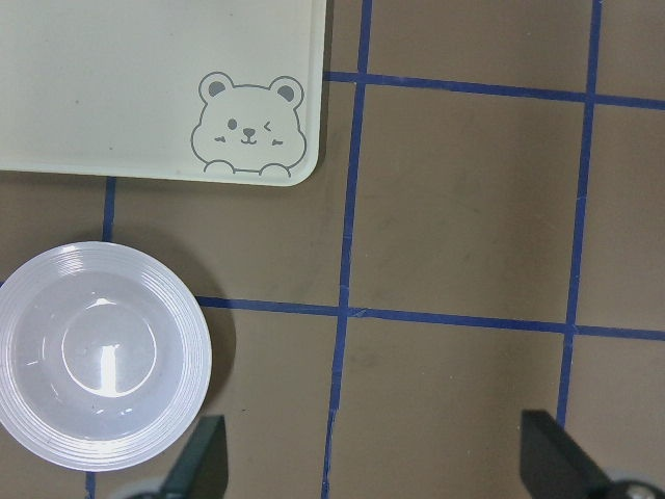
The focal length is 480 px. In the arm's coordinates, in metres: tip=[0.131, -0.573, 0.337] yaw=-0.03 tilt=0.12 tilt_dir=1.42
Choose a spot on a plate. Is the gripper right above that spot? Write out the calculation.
Plate: at (107, 353)
Spot straight below the gripper: (343, 314)
Offset right in the picture ≈ -0.242 m
Offset up in the picture ≈ -0.034 m
Picture right, in the arm's axes = (cos(yaw), sin(yaw)) = (cos(-0.03), sin(-0.03)) = (1.000, -0.030)
Picture up, in the arm's axes = (-sin(yaw), cos(yaw)) = (0.030, 1.000)
Move = offset right × picture right + offset up × picture up = -0.242 × (1.000, -0.030) + (-0.034) × (0.030, 1.000) = (-0.243, -0.027) m
Goal = tip + move = (0.131, -0.573) + (-0.243, -0.027) = (-0.112, -0.600) m
Distance to move = √((-0.243)² + (-0.027)²) = 0.244 m
Lined up (within 0.02 m)? 0.244 ≥ 0.02, so no
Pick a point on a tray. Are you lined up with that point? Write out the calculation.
Tray: at (183, 90)
Spot straight below the gripper: (343, 314)
Offset right in the picture ≈ -0.158 m
Offset up in the picture ≈ 0.231 m
Picture right, in the arm's axes = (cos(yaw), sin(yaw)) = (cos(-0.03), sin(-0.03)) = (1.000, -0.030)
Picture up, in the arm's axes = (-sin(yaw), cos(yaw)) = (0.030, 1.000)
Move = offset right × picture right + offset up × picture up = -0.158 × (1.000, -0.030) + 0.231 × (0.030, 1.000) = (-0.151, 0.236) m
Goal = tip + move = (0.131, -0.573) + (-0.151, 0.236) = (-0.020, -0.337) m
Distance to move = √((-0.151)² + 0.236²) = 0.280 m
Lined up (within 0.02 m)? 0.280 ≥ 0.02, so no
